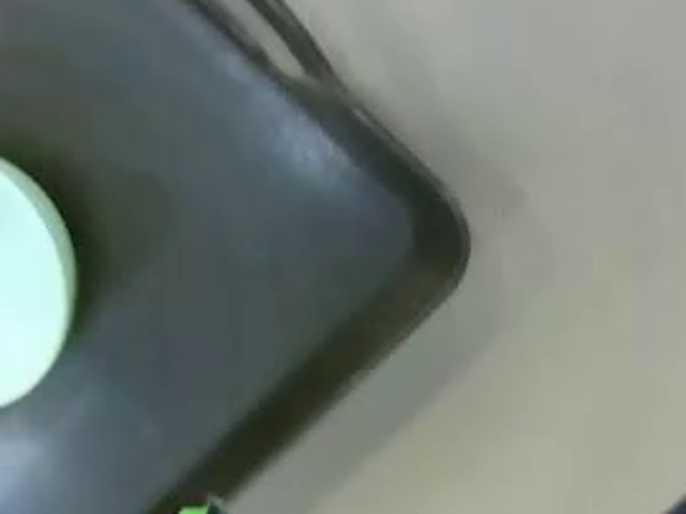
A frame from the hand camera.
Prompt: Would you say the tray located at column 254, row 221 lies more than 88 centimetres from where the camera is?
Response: No

